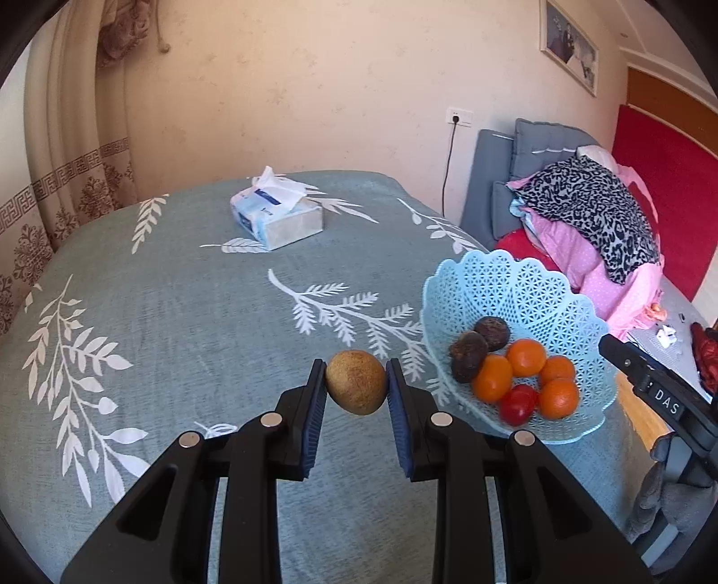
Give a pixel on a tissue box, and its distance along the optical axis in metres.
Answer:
[278,216], 0.333 metres

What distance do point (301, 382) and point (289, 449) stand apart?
0.506 ft

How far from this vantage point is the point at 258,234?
13.52 inches

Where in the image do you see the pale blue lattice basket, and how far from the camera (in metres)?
(494, 279), 0.285 metres

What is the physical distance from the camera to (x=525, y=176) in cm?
124.8

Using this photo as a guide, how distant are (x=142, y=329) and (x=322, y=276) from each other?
22.0cm

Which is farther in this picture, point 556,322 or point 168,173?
point 168,173

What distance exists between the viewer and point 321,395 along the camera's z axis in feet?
0.337

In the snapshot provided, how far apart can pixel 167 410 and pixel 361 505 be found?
0.170 metres

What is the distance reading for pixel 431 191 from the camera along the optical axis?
140.2cm

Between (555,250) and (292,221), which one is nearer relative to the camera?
(292,221)

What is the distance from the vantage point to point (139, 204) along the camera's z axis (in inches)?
15.76

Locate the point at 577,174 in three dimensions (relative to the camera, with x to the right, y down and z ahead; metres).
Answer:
(1.220, -0.669, 1.042)

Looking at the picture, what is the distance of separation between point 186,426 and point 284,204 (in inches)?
11.45

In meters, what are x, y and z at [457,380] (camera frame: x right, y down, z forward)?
(0.081, 0.067, 0.203)

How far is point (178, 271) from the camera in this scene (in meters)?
0.304

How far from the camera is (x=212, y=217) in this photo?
1.325 feet

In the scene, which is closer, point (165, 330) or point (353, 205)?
point (165, 330)

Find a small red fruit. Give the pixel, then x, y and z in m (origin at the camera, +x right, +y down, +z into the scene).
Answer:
(517, 404), at (0.122, 0.082, 0.172)

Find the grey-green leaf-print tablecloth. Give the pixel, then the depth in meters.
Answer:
(180, 315), 0.254 meters

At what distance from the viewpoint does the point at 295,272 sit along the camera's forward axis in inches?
12.63
